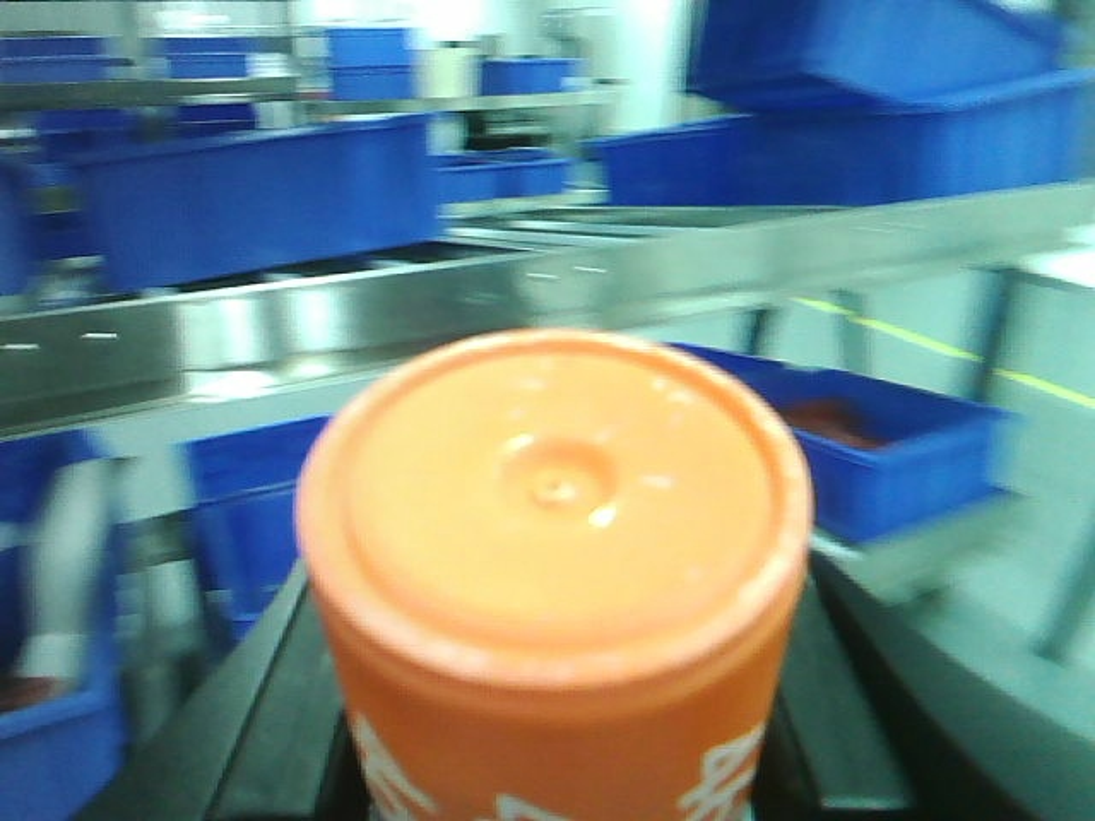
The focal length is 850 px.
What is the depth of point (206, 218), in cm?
97.6
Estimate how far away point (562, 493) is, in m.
0.080
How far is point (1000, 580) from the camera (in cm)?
245.4
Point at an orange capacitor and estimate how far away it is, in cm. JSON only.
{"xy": [551, 515], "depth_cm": 7.8}
